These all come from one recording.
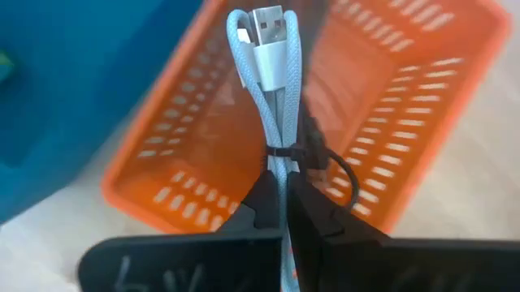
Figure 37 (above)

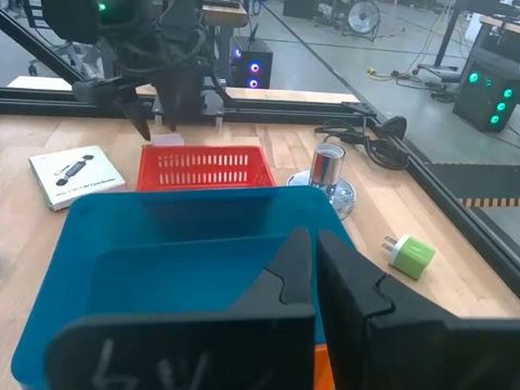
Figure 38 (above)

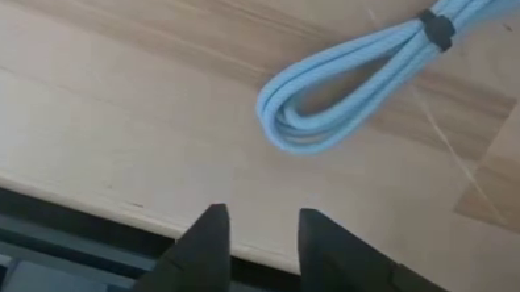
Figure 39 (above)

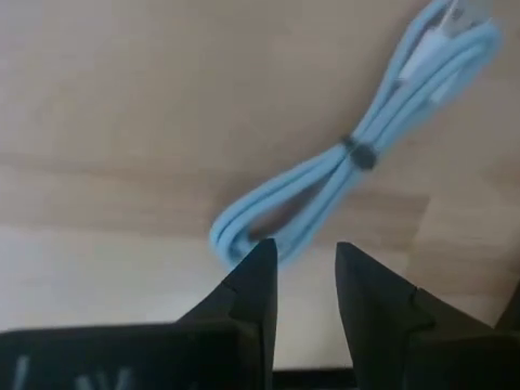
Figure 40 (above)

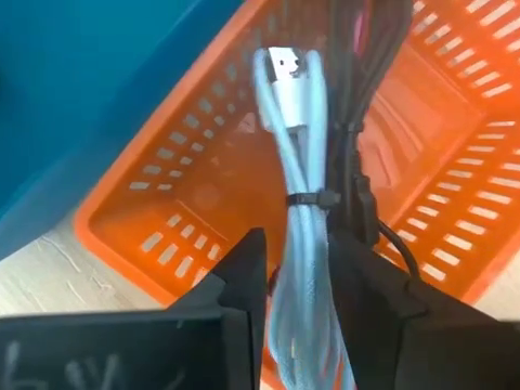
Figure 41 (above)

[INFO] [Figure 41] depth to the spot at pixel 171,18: 15.3cm.
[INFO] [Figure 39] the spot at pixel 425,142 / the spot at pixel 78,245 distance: 14.6cm.
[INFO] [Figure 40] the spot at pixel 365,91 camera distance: 11.7cm.
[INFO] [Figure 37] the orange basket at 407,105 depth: 14.5cm.
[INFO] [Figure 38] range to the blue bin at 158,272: 36.5cm.
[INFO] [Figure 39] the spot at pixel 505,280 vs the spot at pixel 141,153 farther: The spot at pixel 505,280.
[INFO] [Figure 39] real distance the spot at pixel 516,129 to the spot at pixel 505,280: 7.6cm.
